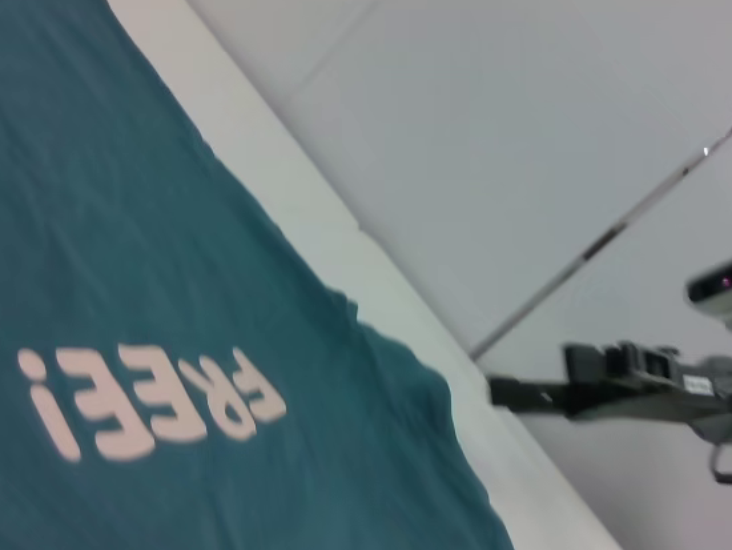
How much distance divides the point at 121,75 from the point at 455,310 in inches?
16.66

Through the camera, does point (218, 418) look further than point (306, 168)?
No

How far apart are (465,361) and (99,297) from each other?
0.507 m

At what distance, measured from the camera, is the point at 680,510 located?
2.592 feet

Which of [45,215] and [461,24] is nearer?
[45,215]

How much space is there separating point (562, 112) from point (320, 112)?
285mm

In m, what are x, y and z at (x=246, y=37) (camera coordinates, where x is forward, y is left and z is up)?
(1.010, 0.146, 0.291)

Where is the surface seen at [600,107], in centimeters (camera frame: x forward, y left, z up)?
(83.5, -24.0, 17.2)

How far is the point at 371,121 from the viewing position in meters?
0.939

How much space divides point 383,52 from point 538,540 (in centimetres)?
56.4

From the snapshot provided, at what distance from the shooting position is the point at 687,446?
2.592 ft

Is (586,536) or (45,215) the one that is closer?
(45,215)

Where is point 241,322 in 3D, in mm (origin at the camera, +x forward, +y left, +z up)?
(505, 77, -30)

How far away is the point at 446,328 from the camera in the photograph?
88.8 centimetres

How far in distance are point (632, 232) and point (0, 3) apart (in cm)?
59.4

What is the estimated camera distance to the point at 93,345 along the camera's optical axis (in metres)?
0.376

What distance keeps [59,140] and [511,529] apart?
41.7 cm

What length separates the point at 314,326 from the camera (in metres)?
0.573

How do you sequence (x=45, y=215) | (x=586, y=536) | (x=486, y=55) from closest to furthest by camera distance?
(x=45, y=215), (x=586, y=536), (x=486, y=55)

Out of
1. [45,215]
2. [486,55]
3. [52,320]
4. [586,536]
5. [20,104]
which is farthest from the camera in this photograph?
[486,55]

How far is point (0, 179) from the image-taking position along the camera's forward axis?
16.43 inches

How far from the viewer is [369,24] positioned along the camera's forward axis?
0.944 meters

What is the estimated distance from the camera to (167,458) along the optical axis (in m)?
0.359
